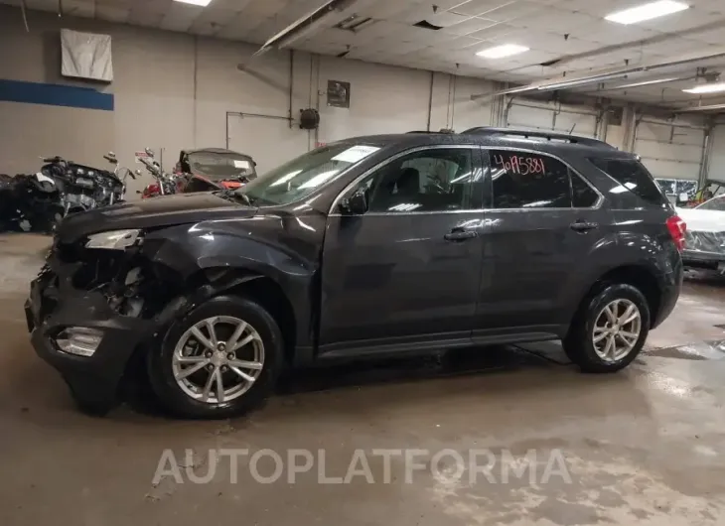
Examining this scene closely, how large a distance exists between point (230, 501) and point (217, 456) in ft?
1.20

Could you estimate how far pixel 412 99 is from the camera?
14516 millimetres

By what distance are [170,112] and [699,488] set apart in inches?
454

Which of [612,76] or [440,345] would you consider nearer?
[440,345]

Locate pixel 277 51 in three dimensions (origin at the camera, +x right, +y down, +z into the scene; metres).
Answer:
(-1.87, -4.66, 12.71)

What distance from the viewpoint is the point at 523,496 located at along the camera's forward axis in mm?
2578

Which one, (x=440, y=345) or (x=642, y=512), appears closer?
(x=642, y=512)

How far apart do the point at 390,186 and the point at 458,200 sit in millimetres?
459

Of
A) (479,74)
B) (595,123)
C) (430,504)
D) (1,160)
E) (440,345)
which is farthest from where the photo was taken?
(595,123)

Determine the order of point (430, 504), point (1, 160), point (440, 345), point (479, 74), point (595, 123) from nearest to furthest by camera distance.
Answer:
point (430, 504)
point (440, 345)
point (1, 160)
point (479, 74)
point (595, 123)

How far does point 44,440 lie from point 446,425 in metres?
2.04

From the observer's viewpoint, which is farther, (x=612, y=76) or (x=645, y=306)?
(x=612, y=76)

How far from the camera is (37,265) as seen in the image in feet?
22.7

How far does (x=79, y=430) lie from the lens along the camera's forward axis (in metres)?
2.86

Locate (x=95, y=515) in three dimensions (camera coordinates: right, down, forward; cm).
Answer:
(-103, 97, 223)

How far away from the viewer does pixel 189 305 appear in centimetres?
289

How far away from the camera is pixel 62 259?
3.08 meters

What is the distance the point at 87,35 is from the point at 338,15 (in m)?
5.01

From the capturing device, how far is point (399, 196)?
3.41 metres

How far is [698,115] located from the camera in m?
19.2

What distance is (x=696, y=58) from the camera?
34.3 feet

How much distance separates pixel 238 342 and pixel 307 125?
10.7 m

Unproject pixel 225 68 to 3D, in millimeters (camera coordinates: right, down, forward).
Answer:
(-2911, -4139, 12336)
